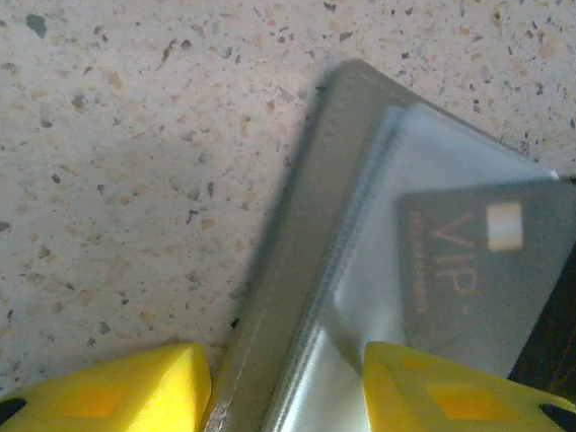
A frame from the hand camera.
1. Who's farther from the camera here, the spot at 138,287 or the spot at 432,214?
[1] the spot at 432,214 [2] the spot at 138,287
1
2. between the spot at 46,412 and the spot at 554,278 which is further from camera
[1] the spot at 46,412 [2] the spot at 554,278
2
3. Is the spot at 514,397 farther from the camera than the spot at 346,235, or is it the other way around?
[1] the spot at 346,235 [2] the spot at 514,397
1
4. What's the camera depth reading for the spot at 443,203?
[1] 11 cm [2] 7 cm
1
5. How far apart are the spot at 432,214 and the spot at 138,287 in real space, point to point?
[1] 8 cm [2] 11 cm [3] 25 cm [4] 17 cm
1
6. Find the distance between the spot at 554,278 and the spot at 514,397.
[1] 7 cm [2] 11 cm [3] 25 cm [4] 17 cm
1
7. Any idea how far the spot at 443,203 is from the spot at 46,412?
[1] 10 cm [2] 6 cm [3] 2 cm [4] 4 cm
1
